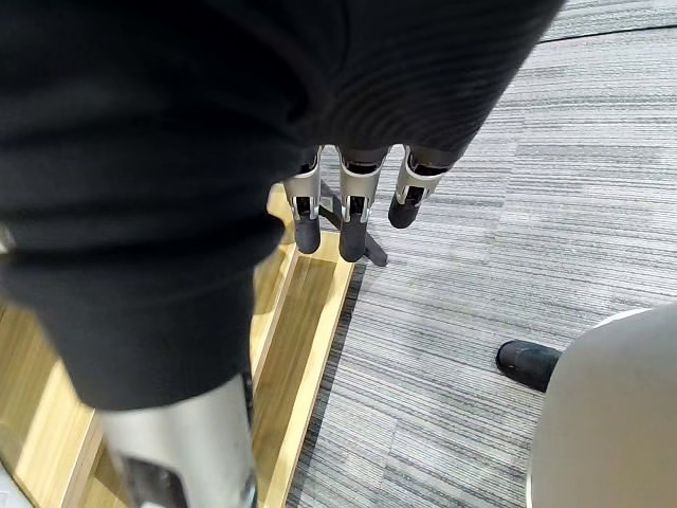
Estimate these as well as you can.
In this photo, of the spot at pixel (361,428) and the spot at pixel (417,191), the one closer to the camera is the spot at pixel (417,191).
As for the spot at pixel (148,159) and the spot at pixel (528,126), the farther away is the spot at pixel (528,126).
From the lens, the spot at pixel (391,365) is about 601 mm away.
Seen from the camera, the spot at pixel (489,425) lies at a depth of 505 mm.
